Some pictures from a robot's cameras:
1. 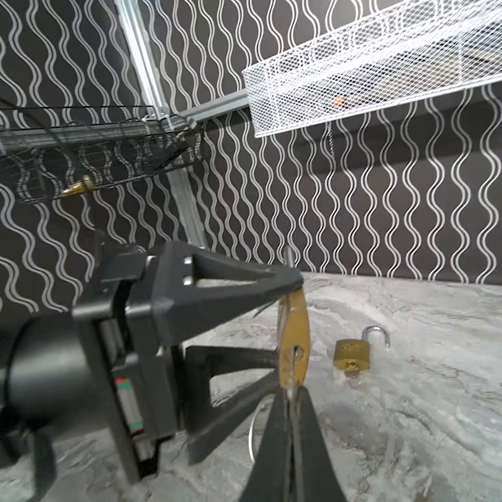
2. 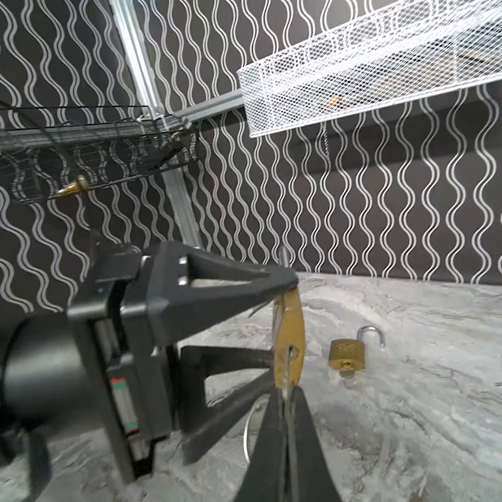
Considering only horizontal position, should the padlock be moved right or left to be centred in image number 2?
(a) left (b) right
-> (a)
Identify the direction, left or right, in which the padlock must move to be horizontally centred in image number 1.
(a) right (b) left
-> (b)
